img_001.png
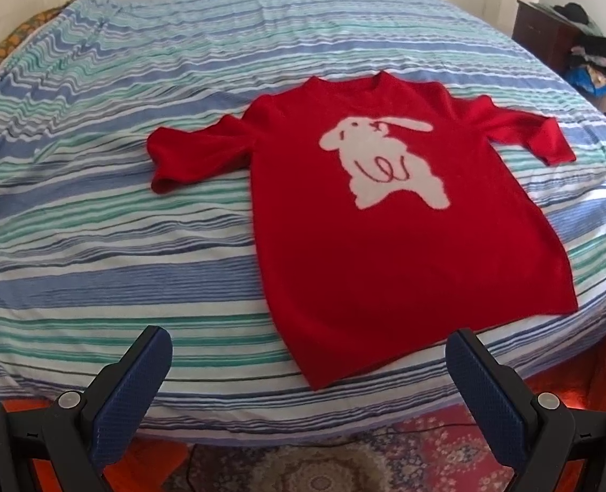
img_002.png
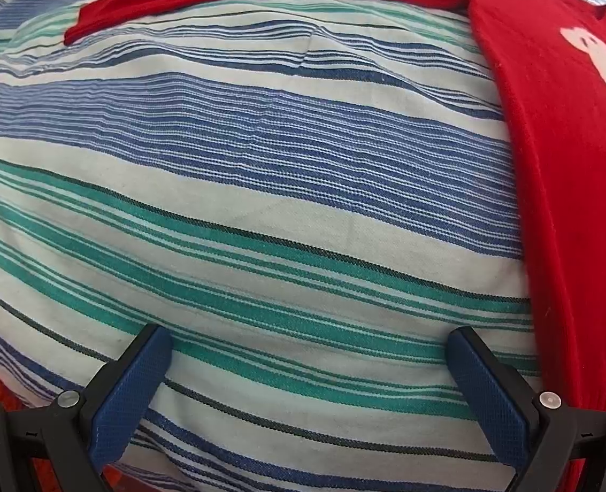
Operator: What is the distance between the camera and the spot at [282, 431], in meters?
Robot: 0.085
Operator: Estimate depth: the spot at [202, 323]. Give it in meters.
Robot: 0.095
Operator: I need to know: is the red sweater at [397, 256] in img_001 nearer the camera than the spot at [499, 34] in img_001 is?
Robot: yes
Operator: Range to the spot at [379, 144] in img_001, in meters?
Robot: 0.441
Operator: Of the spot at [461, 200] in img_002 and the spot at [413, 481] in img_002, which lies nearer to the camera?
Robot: spot at [413, 481] in img_002
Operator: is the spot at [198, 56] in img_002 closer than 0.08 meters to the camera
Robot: no
